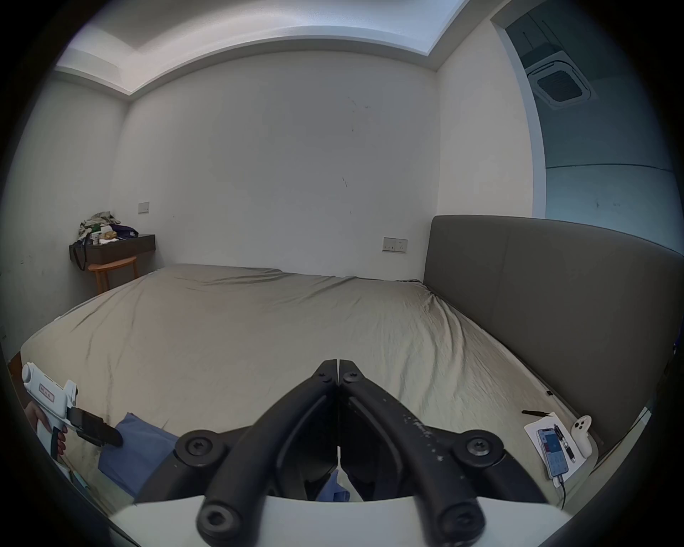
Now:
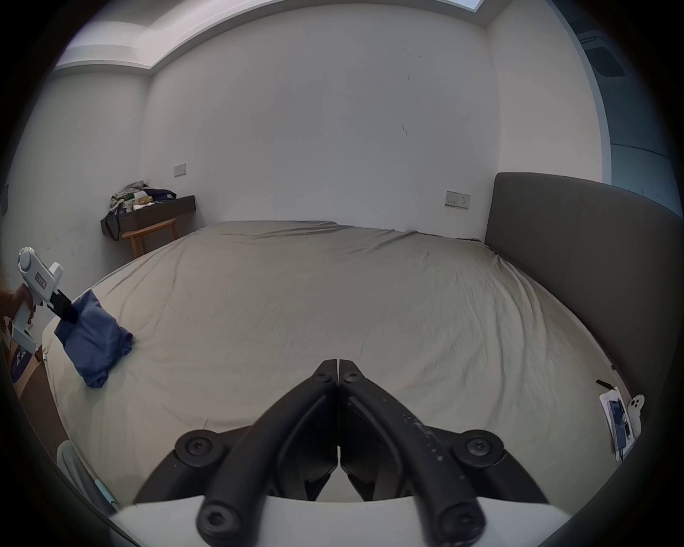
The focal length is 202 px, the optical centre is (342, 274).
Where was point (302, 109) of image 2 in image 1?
[254, 160]
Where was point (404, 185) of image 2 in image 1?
[343, 234]
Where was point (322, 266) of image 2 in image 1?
[256, 315]
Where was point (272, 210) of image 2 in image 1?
[223, 256]
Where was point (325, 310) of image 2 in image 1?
[249, 356]
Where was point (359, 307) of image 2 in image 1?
[278, 353]
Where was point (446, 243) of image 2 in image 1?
[382, 286]
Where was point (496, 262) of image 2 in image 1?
[428, 302]
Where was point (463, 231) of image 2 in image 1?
[402, 274]
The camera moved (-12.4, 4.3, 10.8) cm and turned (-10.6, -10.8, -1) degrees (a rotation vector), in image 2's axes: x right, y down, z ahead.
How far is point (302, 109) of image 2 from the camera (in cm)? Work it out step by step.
In image 1: (254, 160)
Lens distortion: too large to triangulate
Depth ~ 99.1 cm
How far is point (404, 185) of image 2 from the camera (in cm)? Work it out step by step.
In image 1: (343, 234)
Lens distortion: too large to triangulate
Depth ~ 113.2 cm
